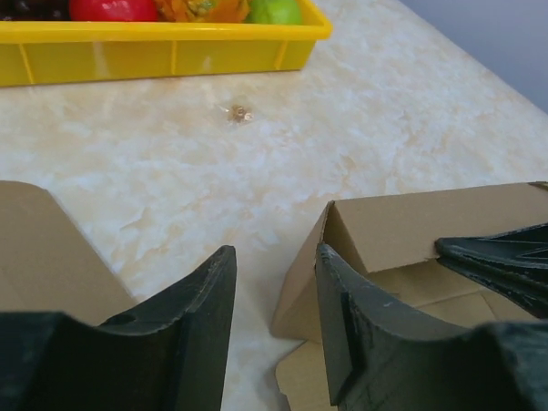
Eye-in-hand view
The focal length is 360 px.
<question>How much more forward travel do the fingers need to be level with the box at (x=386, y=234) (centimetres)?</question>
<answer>The box at (x=386, y=234) is 4.0 cm ahead.</answer>
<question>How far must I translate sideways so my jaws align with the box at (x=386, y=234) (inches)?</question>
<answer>Approximately 2.5 in to the right.</answer>
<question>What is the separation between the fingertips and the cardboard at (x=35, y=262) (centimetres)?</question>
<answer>Approximately 16.9 cm.</answer>
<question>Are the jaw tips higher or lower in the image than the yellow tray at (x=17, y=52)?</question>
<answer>In the image, the jaw tips appear lower than the yellow tray at (x=17, y=52).</answer>
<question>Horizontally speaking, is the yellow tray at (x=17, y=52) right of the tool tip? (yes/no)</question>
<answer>No.</answer>
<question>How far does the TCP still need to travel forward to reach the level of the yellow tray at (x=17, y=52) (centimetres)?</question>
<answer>Around 18.9 cm to go.</answer>
